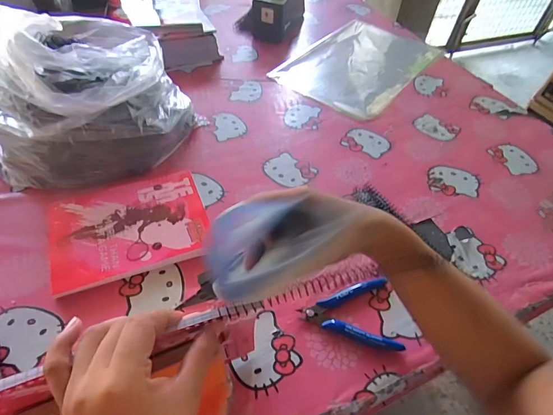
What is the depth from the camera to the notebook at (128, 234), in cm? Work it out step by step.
Opposite edges: (49, 252), (204, 207)
Physical size parallel to the image plane ≈ 22.0 cm
Apparent size = √((204 - 49)² + (252 - 207)²) = 161 px
Focal length ≈ 350 px
Distance = focal length × physical size / apparent size = 350 × 22.0 / 161 = 47.8 cm
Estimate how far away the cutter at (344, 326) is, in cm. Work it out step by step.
Opposite edges: (299, 310), (405, 349)
Physical size parallel to the image plane ≈ 13.3 cm
Apparent size = √((405 - 299)² + (349 - 310)²) = 113 px
Distance = focal length × physical size / apparent size = 350 × 13.3 / 113 = 41.2 cm
